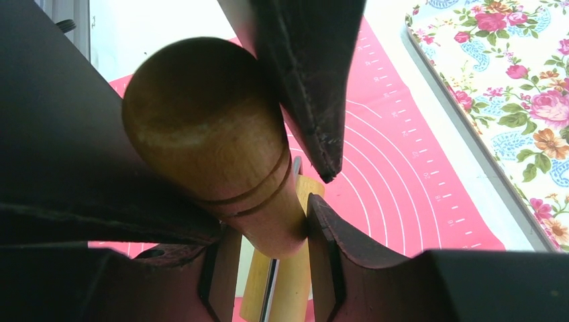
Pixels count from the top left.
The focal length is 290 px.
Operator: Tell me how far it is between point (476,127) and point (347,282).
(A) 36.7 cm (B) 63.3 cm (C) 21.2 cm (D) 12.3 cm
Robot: C
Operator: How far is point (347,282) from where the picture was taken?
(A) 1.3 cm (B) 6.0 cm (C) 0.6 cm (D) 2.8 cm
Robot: B
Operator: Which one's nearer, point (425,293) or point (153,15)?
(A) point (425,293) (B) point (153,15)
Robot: A
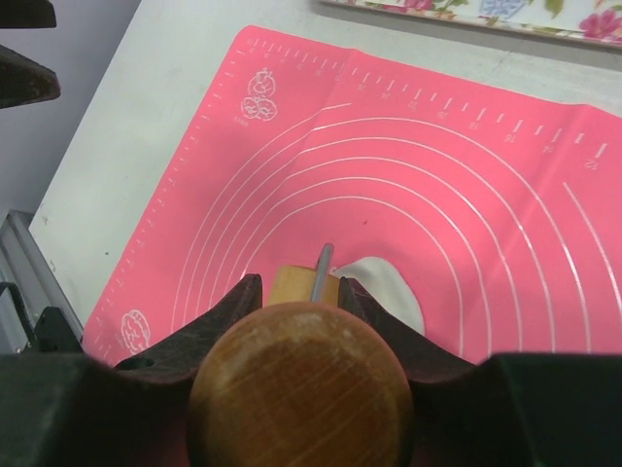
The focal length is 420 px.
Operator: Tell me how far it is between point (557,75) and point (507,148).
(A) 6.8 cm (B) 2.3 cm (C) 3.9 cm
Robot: C
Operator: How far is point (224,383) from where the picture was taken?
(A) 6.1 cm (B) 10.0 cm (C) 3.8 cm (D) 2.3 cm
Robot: A
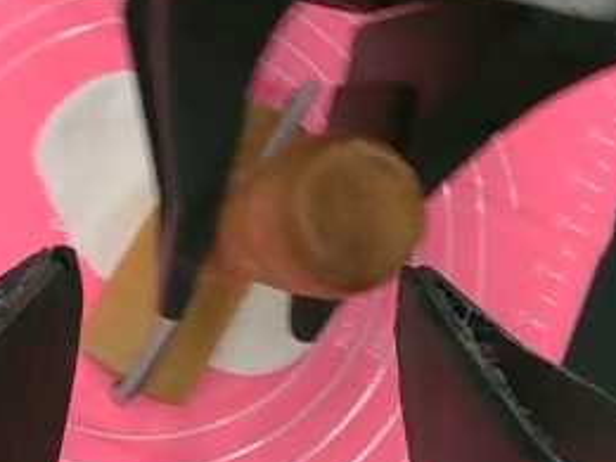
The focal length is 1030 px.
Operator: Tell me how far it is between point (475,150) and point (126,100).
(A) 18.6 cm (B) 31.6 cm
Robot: A
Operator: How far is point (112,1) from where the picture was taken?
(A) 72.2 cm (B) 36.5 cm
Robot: B
